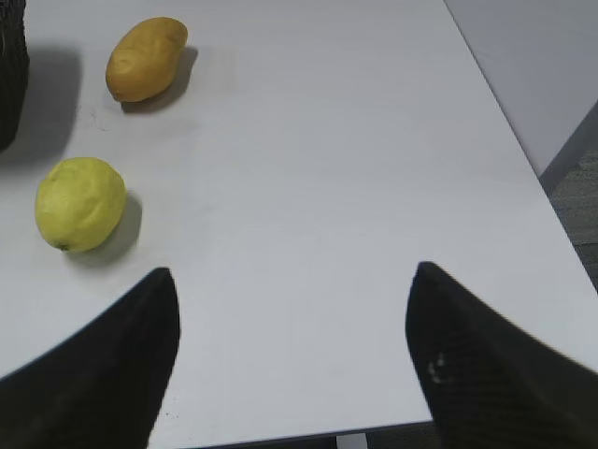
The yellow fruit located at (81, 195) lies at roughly 0.33 m from the camera.
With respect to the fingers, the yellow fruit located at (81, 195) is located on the left.
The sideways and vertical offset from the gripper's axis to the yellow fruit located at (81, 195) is 0.15 m left and 0.06 m down.
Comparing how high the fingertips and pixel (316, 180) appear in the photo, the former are lower.
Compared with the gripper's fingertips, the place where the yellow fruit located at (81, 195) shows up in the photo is higher.
